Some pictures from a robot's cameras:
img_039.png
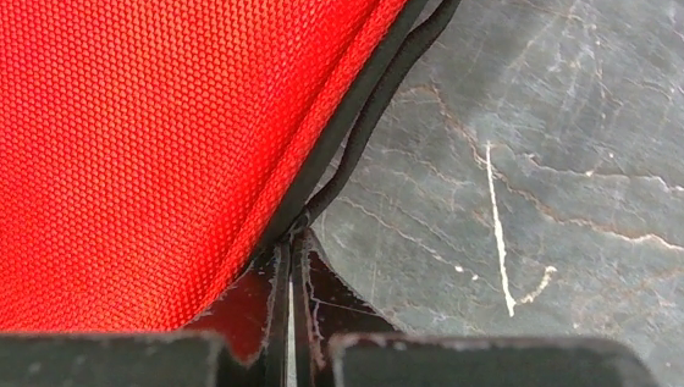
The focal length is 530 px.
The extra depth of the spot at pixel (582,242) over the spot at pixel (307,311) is 12.1 centimetres.
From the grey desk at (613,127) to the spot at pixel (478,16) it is 6.5 centimetres.
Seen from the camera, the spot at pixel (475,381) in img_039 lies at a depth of 3.4 centimetres.
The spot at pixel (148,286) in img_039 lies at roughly 12.1 centimetres from the camera.
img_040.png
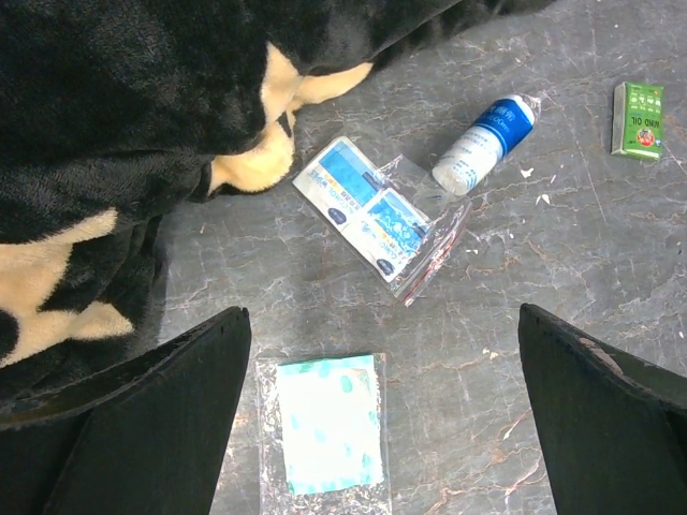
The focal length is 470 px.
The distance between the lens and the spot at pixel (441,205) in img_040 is 32.4 centimetres.
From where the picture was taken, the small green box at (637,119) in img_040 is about 34.0 centimetres away.
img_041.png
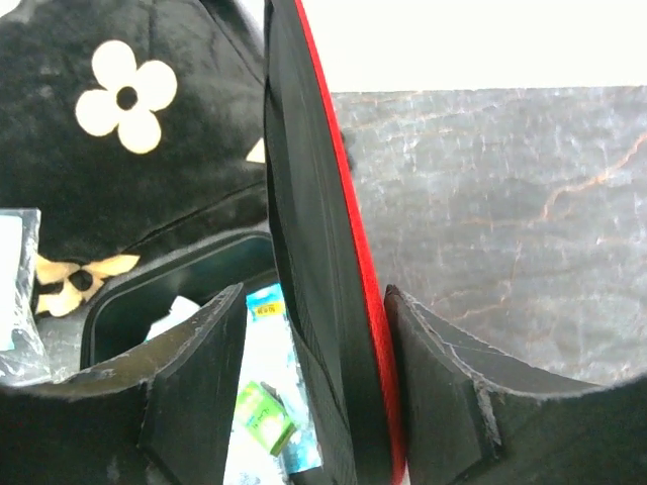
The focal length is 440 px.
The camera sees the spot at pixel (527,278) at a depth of 40.3 centimetres.
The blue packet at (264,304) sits 44.7 centimetres from the camera.
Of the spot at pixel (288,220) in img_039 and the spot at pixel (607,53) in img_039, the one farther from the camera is the spot at pixel (607,53) in img_039.
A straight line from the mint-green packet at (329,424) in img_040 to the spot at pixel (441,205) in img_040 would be 17.1 centimetres long.
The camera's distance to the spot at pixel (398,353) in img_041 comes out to 12.7 centimetres.
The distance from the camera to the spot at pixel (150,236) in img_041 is 53.3 centimetres.
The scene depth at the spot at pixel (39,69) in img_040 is 17.9 centimetres.
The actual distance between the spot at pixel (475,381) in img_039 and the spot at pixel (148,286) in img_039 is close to 10.3 centimetres.
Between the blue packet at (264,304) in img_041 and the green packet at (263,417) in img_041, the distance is 11.5 centimetres.
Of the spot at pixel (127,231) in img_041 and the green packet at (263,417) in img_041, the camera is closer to the green packet at (263,417) in img_041.
